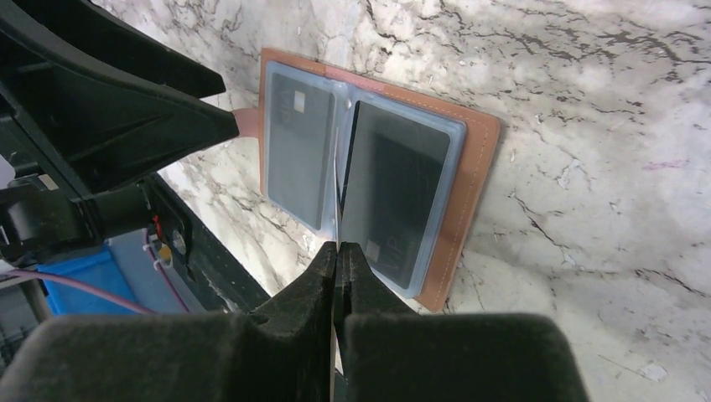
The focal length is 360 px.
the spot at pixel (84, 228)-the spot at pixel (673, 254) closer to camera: the spot at pixel (673, 254)
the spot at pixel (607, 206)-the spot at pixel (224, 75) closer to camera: the spot at pixel (607, 206)
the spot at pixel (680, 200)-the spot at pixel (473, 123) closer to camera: the spot at pixel (680, 200)
